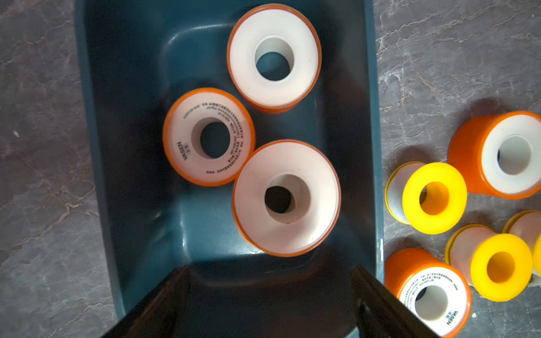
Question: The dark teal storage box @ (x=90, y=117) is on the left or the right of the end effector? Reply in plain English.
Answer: Hmm, left.

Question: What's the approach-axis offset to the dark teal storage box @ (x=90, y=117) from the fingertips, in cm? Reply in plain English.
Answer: Approximately 4.5 cm.

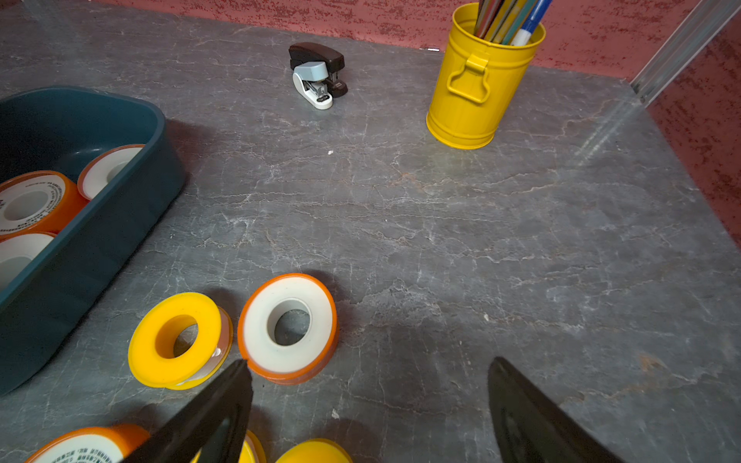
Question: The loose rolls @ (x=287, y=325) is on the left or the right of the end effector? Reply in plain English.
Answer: Hmm, left.

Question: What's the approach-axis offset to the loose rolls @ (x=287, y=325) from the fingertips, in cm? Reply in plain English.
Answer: Approximately 9.3 cm.

